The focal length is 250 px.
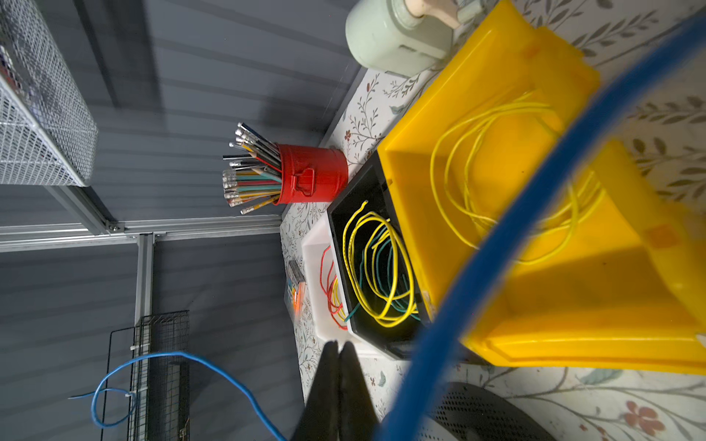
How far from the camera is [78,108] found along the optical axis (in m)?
0.298

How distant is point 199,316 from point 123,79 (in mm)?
567

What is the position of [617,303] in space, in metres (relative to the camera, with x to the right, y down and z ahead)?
(0.161, 0.048, 0.144)

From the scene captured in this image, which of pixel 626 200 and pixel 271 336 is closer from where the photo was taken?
pixel 626 200

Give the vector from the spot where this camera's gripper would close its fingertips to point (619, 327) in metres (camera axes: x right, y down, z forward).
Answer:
(0.135, 0.000, 0.025)

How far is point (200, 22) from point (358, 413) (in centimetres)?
39.9

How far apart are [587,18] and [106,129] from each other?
59.2cm

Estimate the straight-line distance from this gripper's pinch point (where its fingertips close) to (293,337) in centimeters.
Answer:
75.5

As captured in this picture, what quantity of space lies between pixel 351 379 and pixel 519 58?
0.154 m

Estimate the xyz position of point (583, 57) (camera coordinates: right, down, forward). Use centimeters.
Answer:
(15.5, -9.3, 15.7)

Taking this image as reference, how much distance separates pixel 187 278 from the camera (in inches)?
27.86

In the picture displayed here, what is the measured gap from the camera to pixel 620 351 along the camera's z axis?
0.400 feet

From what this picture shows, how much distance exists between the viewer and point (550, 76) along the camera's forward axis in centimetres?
11.1

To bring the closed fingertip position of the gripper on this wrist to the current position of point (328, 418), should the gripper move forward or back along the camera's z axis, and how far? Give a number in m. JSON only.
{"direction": "back", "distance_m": 0.034}

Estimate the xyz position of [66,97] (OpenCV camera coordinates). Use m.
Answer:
(-0.303, -0.121, 0.273)

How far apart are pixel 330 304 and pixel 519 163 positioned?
11.66 inches

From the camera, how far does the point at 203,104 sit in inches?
16.00

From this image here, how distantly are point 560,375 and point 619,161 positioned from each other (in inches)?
6.17

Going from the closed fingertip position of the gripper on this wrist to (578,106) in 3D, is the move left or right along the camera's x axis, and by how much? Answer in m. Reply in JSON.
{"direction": "right", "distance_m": 0.100}

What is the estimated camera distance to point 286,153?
1.243 ft

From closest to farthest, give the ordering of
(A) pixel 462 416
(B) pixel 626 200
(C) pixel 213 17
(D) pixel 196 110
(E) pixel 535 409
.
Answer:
(B) pixel 626 200 < (E) pixel 535 409 < (A) pixel 462 416 < (C) pixel 213 17 < (D) pixel 196 110

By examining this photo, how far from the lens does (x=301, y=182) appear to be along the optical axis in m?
0.384

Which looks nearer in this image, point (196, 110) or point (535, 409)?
point (535, 409)

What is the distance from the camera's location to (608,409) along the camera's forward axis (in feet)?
0.507

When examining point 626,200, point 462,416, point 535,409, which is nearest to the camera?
point 626,200

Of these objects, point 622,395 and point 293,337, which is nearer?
point 622,395

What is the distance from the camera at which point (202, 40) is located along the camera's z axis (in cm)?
32.0
